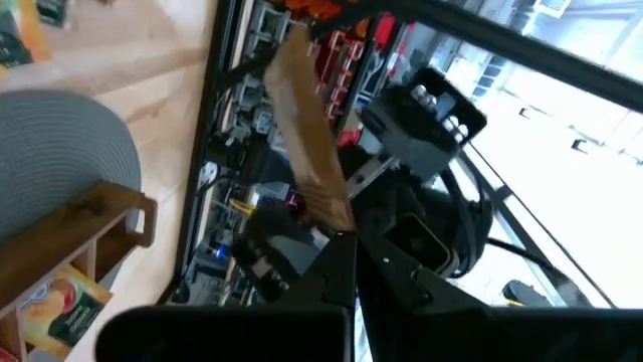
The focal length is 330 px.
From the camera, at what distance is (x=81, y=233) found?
0.297 metres

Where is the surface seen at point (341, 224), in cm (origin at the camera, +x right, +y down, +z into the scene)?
(0.6, 1.5, 11.6)

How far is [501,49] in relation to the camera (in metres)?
0.501

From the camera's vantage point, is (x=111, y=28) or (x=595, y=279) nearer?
(x=111, y=28)

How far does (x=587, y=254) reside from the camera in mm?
2681

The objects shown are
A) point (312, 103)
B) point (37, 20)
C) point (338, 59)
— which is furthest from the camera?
point (338, 59)

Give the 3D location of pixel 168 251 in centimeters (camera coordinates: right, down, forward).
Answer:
(-33.0, 14.5, 69.5)

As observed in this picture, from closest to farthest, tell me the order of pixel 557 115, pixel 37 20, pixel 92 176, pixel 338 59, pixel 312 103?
pixel 312 103, pixel 37 20, pixel 92 176, pixel 338 59, pixel 557 115

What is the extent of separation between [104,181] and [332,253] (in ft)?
1.227

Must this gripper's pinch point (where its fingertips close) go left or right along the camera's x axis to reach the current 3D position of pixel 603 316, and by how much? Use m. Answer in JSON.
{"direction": "right", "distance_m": 0.021}

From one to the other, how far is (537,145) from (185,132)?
3625 mm

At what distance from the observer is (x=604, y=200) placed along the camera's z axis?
267.5 cm

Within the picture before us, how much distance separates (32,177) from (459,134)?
13.09 inches

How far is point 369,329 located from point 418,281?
27 millimetres

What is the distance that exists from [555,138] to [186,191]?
3.543 meters

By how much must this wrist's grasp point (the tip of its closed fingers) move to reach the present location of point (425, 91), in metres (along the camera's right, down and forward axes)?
(0.055, -0.079, 0.106)

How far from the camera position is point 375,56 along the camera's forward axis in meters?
2.049

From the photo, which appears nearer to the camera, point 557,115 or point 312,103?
point 312,103

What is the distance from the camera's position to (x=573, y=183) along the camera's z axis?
2913 millimetres

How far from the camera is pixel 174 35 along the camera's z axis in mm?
411

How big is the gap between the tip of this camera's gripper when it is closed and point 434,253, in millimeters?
139

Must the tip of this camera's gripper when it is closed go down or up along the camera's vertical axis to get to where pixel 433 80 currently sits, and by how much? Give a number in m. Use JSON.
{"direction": "up", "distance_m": 0.085}

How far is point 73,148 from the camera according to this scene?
0.305 metres

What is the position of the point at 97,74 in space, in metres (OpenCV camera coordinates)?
(-0.210, -0.100, 0.303)

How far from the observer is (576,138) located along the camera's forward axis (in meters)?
2.982

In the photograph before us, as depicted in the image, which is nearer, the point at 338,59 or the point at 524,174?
the point at 338,59
